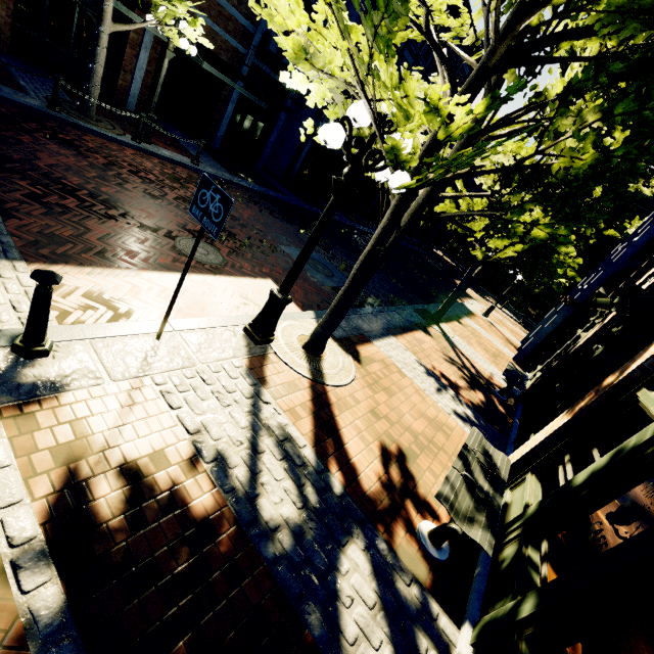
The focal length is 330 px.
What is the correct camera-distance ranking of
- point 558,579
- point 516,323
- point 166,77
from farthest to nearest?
1. point 516,323
2. point 166,77
3. point 558,579

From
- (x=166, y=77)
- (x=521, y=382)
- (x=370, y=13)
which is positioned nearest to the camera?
(x=370, y=13)

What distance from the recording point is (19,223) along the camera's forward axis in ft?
14.8

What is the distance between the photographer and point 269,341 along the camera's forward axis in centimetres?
518

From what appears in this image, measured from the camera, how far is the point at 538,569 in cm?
345

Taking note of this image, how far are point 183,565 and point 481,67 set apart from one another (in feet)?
16.9

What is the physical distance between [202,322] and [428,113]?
12.2 feet

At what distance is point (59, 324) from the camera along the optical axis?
3598 mm

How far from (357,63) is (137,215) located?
5.61 metres

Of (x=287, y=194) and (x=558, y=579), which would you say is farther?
(x=287, y=194)

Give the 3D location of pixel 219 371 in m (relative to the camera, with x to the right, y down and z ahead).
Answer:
(-1.36, 0.56, 4.14)

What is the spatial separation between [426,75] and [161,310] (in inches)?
978

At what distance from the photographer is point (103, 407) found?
301 centimetres

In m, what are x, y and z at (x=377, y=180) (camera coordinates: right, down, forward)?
(0.70, -2.03, 4.53)

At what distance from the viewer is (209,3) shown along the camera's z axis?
1242 centimetres

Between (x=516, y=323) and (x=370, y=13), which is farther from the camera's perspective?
(x=516, y=323)

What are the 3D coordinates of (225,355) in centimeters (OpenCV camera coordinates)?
(-138, 38, 445)

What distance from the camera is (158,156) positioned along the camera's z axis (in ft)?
33.6

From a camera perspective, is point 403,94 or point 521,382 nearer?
point 403,94

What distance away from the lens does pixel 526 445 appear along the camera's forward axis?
5.67 m

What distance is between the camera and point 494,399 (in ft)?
29.9

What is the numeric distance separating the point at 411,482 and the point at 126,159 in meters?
10.1

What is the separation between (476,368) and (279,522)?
9199 millimetres
